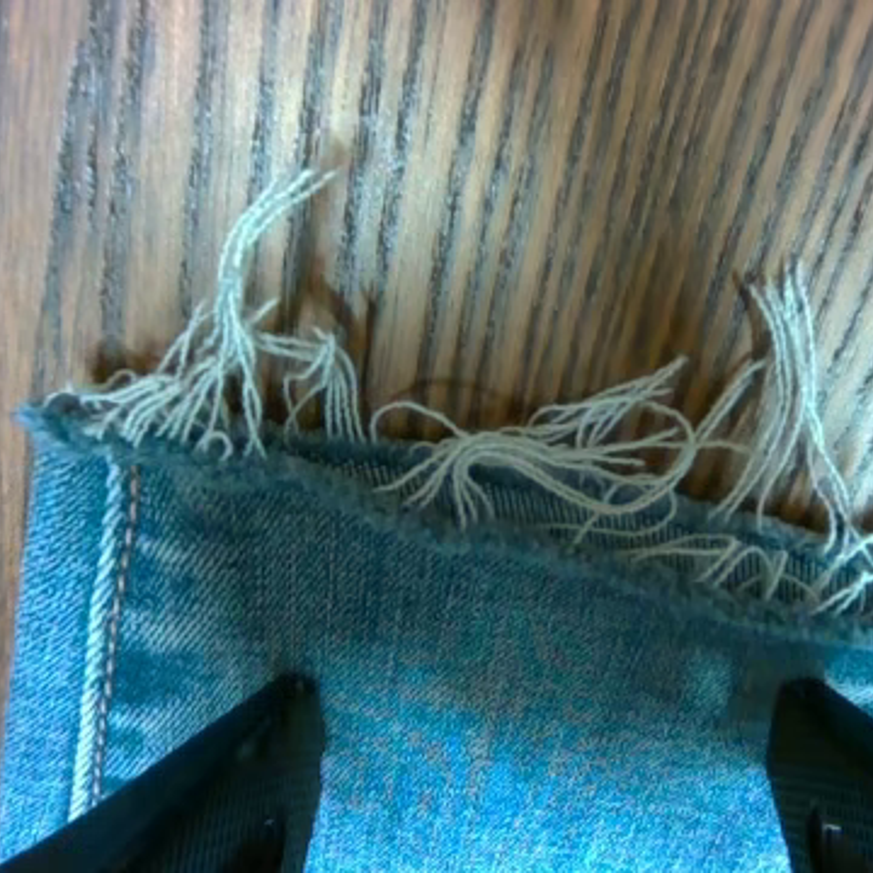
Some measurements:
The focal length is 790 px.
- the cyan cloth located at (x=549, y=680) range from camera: 9.3cm
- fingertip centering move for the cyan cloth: Right by 0.1cm and up by 0.6cm
